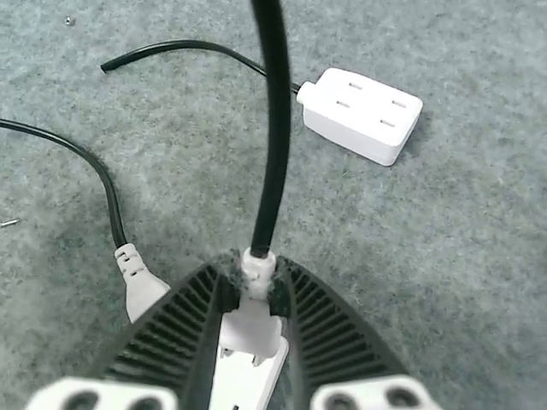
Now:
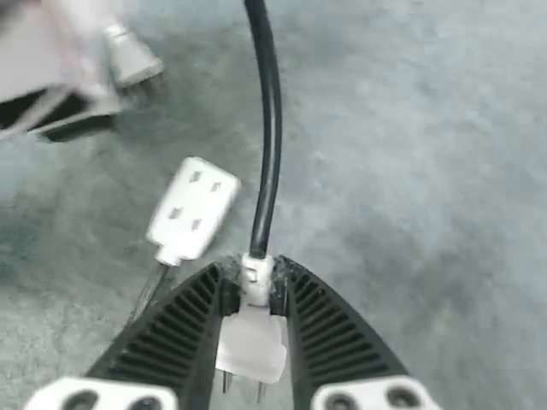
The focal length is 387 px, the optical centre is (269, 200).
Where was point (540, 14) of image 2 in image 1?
out of view
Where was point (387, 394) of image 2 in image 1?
on the gripper
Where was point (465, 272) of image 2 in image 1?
out of view
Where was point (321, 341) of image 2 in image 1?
on the gripper
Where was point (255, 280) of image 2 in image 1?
moved
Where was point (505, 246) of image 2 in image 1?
out of view
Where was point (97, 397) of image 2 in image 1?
on the gripper
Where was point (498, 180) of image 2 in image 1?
out of view
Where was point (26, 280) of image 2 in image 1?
out of view
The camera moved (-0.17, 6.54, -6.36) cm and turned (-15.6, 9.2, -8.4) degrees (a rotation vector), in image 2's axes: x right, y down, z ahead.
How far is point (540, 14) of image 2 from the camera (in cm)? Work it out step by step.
Same point in image 1: out of view, so can't triangulate
Estimated depth ≈ 26.5 cm
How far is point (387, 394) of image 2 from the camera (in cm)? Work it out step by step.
Same point in image 1: it moves with the camera, so can't triangulate
Estimated depth ≈ 7.5 cm
